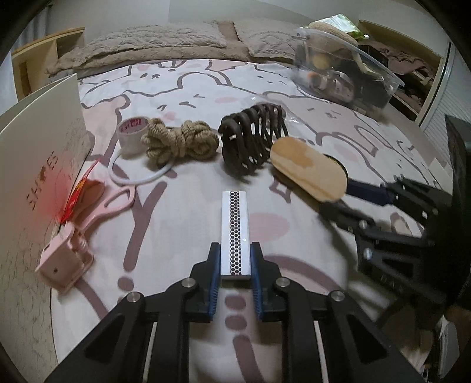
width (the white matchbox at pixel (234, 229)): 19 mm
